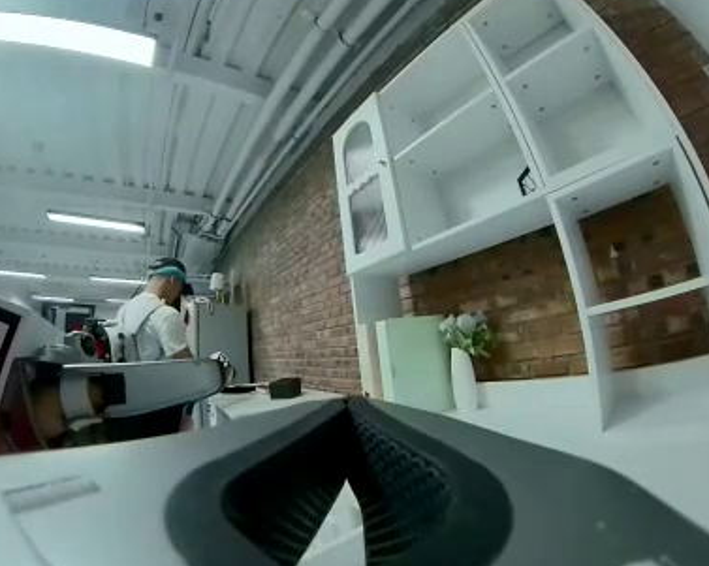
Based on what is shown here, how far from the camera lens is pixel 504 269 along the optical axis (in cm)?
90.8

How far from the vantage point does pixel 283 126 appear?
6.174 feet

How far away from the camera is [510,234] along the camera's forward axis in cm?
78.6

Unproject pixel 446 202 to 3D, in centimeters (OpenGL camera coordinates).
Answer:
(35.3, 30.6, -103.0)

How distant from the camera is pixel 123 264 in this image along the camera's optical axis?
4.375 metres

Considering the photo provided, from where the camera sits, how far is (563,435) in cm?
56.0

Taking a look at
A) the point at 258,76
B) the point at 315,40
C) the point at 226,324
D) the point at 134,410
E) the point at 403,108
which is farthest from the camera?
the point at 226,324

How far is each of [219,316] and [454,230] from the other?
2.642 m

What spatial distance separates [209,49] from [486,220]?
2150 mm

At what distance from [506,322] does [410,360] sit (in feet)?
1.154

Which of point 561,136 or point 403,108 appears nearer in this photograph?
point 561,136

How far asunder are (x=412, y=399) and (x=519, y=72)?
0.987m

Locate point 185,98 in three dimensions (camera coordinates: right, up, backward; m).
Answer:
(-1.405, 1.502, -1.861)

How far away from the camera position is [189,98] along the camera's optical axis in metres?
1.873

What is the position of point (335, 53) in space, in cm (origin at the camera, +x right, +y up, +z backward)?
(-10.6, 130.7, -133.3)

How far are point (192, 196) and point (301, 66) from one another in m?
2.673

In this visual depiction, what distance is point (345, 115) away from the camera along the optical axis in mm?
1762

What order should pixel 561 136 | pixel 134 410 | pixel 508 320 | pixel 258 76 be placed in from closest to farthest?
pixel 134 410, pixel 561 136, pixel 508 320, pixel 258 76

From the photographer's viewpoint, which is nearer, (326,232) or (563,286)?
(563,286)

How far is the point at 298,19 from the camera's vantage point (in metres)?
1.401

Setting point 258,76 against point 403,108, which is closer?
point 403,108

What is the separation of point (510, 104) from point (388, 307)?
0.828 meters

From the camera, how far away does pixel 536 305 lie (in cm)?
81.8
